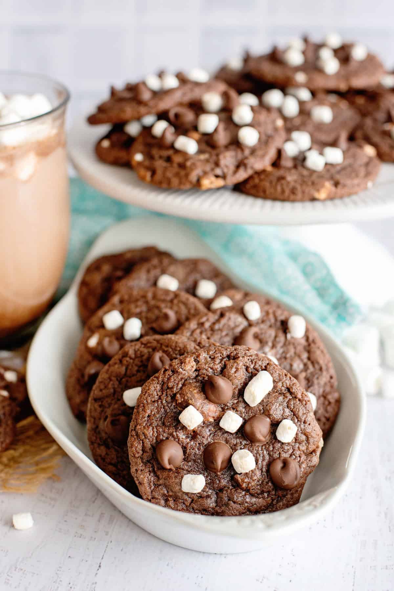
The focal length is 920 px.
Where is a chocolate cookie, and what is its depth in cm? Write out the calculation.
Position in the image: (224, 435)
Endpoints: (130, 435), (319, 435)
Size in the image = 319 - 130 = 189 px
Physical size ≈ 7.6 cm
Distance = focal length * physical size / size in the image = 920 * 7.6 / 189 = 37.0 cm
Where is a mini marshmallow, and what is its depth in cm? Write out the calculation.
Position in the image: (258, 387)
Endpoints: (247, 403), (269, 373)
Size in the image = sqrt((269 - 247)^2 + (403 - 373)^2) = 37 px
Physical size ≈ 1.5 cm
Distance = focal length * physical size / size in the image = 920 * 1.5 / 37 = 37.3 cm
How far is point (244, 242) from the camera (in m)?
0.548
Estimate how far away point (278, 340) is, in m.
0.431
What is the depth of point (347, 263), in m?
0.552
